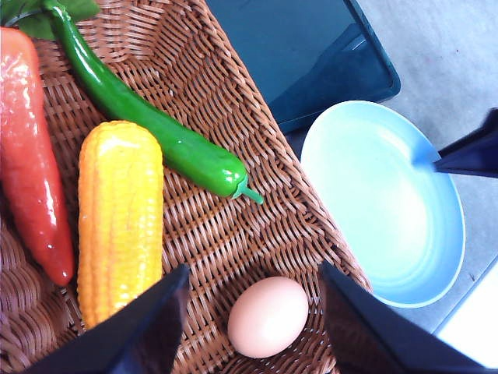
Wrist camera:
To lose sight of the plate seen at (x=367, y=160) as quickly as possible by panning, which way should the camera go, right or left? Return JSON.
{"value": "left"}
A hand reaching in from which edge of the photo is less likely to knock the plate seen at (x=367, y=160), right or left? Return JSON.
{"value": "left"}
